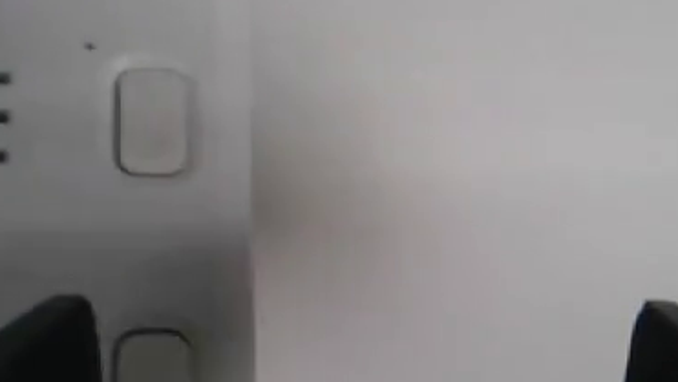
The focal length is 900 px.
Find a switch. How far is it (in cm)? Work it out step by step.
Position in the image: (154, 108)
Endpoints: (154, 70), (154, 176)
Span in the image = 176 - 70 = 106 px
Actual span ~ 1.8 cm
Distance = focal length * actual span / span in the image = 900 * 1.8 / 106 = 15.3 cm
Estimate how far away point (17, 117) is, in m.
0.140
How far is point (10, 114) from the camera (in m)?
0.140
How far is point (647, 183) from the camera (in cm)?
19.2
